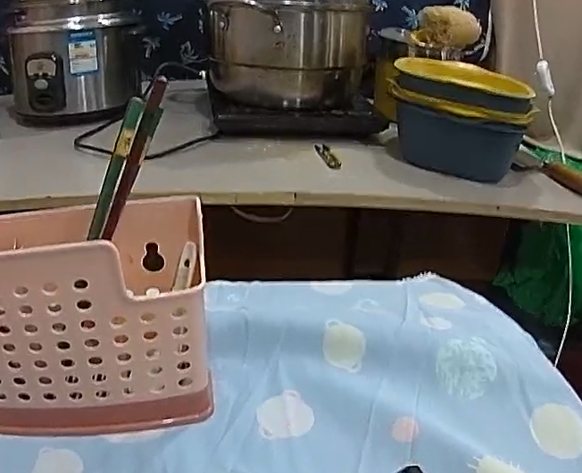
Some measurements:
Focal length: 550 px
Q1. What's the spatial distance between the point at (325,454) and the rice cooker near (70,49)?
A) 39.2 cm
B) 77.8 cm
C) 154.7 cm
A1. B

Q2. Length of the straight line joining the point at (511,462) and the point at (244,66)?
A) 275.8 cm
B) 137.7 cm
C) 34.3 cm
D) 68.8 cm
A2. D

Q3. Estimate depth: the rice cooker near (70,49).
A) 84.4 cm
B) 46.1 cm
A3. A

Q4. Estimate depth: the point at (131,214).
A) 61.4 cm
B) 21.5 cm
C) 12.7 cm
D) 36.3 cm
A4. D

